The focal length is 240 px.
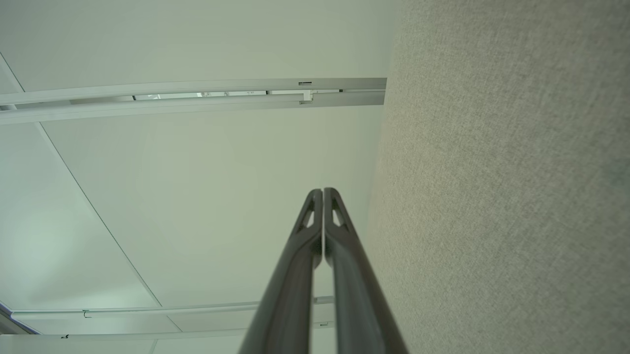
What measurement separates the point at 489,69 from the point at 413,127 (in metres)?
0.113

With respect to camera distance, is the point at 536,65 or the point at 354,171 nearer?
the point at 536,65

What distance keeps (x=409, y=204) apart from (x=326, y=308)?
1138 millimetres

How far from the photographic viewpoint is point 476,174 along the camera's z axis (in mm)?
176

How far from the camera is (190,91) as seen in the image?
657 millimetres

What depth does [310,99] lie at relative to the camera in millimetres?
685

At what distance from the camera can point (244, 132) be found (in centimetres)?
72.7

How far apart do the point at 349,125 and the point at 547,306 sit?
643 millimetres

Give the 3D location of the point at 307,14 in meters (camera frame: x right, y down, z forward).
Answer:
(-0.017, -0.391, 0.574)

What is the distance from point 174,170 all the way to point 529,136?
34.07 inches

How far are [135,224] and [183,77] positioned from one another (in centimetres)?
60.1

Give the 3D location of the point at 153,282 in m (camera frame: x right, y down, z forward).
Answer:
(-0.732, 0.478, 1.082)

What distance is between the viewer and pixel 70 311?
117.5 cm

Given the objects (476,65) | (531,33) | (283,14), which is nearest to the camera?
(531,33)

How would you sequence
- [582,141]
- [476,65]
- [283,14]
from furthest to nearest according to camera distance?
[283,14]
[476,65]
[582,141]

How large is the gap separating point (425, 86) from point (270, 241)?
0.865 metres

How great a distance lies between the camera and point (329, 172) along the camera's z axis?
817 millimetres

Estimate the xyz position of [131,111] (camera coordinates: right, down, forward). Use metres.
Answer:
(-0.513, -0.185, 0.662)

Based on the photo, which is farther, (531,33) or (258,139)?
(258,139)

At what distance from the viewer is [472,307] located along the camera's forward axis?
184mm

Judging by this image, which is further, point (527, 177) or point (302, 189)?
point (302, 189)

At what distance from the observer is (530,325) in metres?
0.137

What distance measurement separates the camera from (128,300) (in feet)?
3.732
